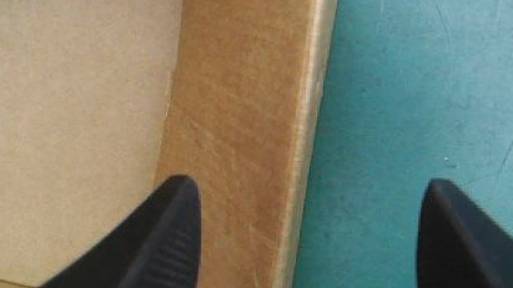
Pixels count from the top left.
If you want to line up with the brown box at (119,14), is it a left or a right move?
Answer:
left
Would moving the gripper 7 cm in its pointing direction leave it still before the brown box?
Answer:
Yes
